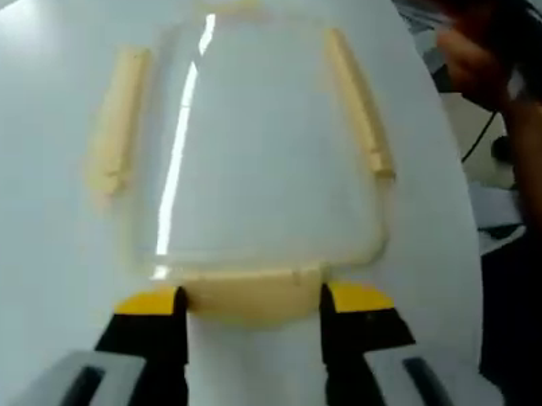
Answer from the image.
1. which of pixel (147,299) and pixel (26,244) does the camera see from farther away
pixel (26,244)
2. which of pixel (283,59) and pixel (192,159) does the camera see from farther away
pixel (283,59)
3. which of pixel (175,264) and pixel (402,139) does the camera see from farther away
pixel (402,139)
